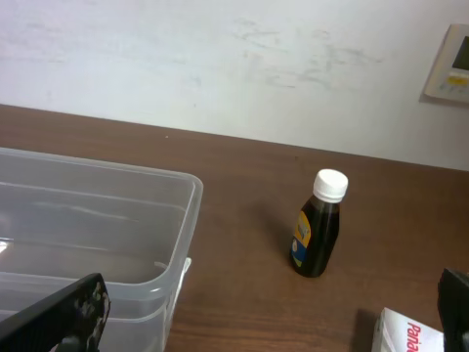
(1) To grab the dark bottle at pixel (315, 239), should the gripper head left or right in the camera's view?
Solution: right
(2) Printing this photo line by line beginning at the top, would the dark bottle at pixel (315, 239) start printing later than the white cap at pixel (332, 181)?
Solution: yes
